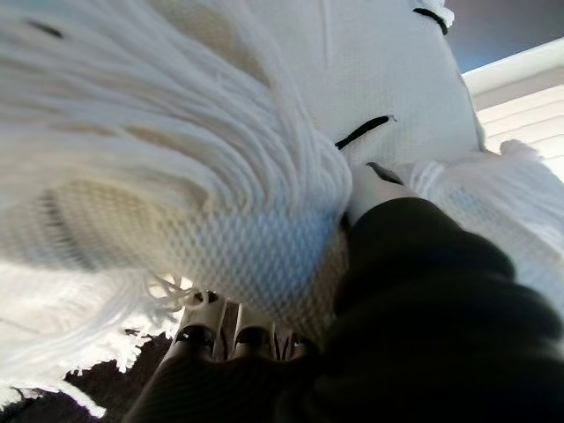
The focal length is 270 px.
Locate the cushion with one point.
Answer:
[176,131]

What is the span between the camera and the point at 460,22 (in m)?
0.536
